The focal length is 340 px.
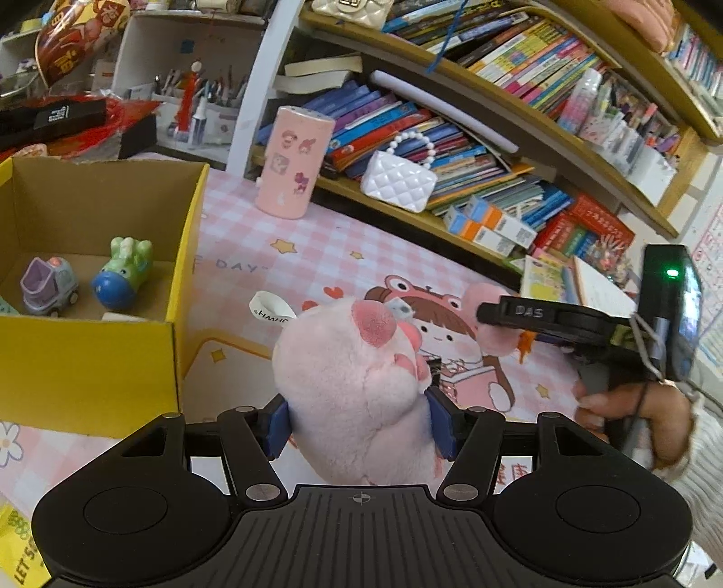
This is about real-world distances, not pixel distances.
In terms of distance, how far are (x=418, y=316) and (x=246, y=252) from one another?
23.6cm

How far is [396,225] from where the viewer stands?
2.103ft

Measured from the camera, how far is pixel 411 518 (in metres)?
0.05

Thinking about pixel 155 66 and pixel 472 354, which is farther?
pixel 155 66

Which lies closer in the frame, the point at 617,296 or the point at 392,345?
the point at 392,345

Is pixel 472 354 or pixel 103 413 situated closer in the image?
pixel 103 413

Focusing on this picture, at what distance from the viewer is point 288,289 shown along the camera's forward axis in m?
0.38

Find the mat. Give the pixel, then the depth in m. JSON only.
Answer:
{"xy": [352, 245], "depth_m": 0.519}

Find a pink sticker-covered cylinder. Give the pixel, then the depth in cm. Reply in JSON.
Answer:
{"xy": [293, 163], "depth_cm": 44.6}

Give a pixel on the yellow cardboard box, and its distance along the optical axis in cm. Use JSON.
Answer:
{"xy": [86, 366], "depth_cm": 12.7}

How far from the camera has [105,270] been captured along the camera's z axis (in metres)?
0.23

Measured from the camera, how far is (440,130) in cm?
57.4

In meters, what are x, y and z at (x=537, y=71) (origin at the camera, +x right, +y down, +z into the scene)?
(0.336, -0.466, 0.468)

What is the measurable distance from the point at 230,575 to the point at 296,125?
487 mm

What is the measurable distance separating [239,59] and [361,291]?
750 mm

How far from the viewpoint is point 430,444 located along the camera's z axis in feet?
0.39

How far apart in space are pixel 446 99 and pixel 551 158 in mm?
289

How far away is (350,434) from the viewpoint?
116 mm

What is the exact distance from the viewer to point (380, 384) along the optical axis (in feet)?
0.38

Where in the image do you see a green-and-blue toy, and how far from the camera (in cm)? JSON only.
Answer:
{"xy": [124, 273], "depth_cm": 24.2}

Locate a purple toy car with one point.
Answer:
(48, 285)

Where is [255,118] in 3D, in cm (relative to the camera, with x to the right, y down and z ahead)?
(-19.3, -34.2, 50.5)

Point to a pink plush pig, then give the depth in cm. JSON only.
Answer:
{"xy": [352, 389], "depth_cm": 11.7}
